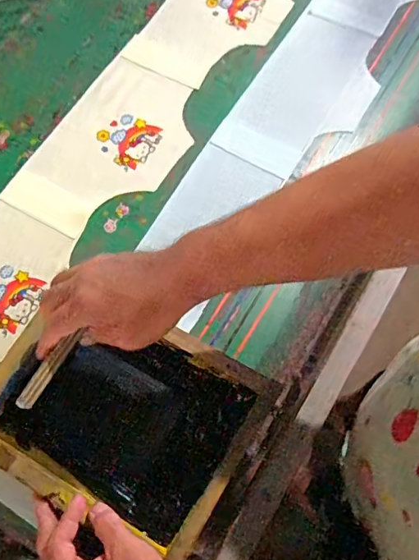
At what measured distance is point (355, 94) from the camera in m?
0.737

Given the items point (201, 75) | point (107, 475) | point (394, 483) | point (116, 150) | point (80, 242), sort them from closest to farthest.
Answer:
point (394, 483), point (107, 475), point (80, 242), point (116, 150), point (201, 75)

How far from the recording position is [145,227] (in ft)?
1.969

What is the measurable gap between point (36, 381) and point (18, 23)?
58.2cm

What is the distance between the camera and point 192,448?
1.617 ft

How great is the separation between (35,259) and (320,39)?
50.8 centimetres

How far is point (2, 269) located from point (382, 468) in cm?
46.6

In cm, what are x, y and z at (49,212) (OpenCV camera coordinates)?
(-21.0, -7.8, 59.8)

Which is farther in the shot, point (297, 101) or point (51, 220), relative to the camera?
point (297, 101)

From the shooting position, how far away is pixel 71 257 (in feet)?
1.858

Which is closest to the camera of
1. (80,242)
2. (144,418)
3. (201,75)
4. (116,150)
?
(144,418)

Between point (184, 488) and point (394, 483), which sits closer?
point (394, 483)

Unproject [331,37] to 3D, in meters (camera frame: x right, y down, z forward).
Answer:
(0.157, -0.321, 0.768)

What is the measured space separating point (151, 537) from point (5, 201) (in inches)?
17.49

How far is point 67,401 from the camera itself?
478mm

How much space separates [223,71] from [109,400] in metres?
0.492

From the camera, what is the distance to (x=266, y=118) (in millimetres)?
696

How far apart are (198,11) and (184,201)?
1.063 feet

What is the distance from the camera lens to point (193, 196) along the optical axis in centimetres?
62.4

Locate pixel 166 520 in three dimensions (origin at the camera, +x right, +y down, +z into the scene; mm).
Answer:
(-47, 254, 442)

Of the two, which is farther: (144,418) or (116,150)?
(116,150)

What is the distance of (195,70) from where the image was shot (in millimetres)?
727

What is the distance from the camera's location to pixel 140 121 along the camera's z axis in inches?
26.66
